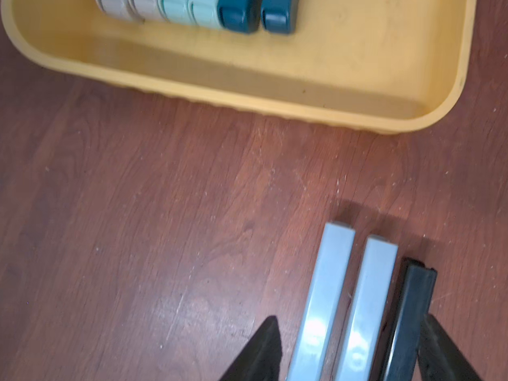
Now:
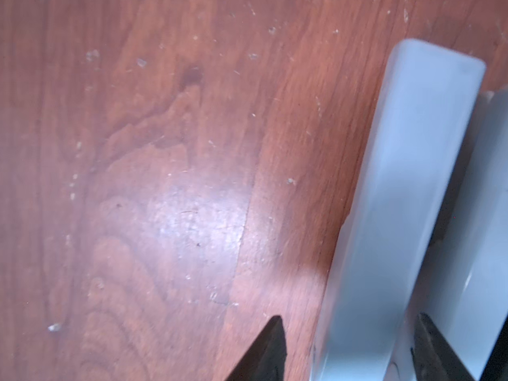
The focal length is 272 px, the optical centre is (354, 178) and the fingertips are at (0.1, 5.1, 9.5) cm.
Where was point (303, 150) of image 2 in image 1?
[292, 257]
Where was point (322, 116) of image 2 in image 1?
[301, 243]
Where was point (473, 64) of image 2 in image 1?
[351, 232]
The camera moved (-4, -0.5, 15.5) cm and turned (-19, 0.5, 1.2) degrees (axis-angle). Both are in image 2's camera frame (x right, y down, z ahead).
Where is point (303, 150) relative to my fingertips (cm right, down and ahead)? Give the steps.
Same point in image 1: (292, 257)
Lens distortion: small, but non-square pixels can throw off triangulation
Estimated depth ≈ 11.5 cm
Right of the camera = (x - centre x) * depth / focal length = (303 - 354) * 11.5 / 272 = -2.2 cm
Down from the camera = (y - centre y) * depth / focal length = (150 - 178) * 11.5 / 272 = -1.2 cm
From the fingertips = (right, down, depth) - fingertips = (-2.2, -1.2, 11.5) - (0.1, 5.1, 9.5) = (-2.3, -6.3, 2.0) cm
Would closing now pinch that exact spot? no
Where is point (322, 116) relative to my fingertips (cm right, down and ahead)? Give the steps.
Same point in image 1: (301, 243)
Lens distortion: small, but non-square pixels can throw off triangulation
Estimated depth ≈ 11.4 cm
Right of the camera ≈ -1.4 cm
Down from the camera ≈ -2.4 cm
From the fingertips = (right, down, depth) - fingertips = (-1.4, -2.4, 11.4) - (0.1, 5.1, 9.5) = (-1.5, -7.5, 1.9) cm
Would closing now pinch that exact spot? no
